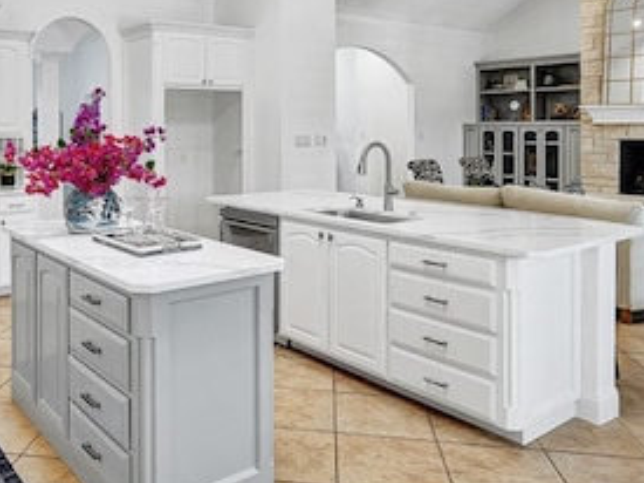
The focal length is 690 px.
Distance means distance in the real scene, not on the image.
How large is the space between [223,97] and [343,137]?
3.52 meters

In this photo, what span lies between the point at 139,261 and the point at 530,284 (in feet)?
5.21

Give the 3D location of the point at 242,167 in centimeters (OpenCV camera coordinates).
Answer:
(-74, -68, 622)

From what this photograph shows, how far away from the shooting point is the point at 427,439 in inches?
123

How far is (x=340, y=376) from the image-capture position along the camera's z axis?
3794 mm

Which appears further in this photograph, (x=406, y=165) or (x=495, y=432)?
(x=406, y=165)

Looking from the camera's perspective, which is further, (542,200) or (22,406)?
(542,200)

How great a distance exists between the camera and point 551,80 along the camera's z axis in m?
9.52

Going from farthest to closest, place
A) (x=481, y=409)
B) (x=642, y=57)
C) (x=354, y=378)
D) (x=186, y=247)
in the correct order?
(x=642, y=57), (x=354, y=378), (x=481, y=409), (x=186, y=247)

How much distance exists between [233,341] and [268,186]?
386 centimetres

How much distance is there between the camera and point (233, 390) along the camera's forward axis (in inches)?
93.5

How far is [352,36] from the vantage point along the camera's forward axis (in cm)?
820

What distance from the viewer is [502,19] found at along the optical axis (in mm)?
9802

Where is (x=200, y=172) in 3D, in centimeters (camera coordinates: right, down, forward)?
(-119, -67, 657)

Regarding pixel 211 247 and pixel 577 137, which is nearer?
pixel 211 247

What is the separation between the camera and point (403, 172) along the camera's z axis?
368 inches

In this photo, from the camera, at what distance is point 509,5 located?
9.45m

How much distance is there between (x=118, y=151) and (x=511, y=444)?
200cm

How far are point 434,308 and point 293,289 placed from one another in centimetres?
98

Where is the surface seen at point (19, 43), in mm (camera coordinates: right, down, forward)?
(-2304, -1501, 4857)

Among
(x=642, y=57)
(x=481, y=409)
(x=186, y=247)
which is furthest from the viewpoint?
(x=642, y=57)

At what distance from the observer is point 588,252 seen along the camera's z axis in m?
3.22

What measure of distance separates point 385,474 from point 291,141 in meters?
3.70
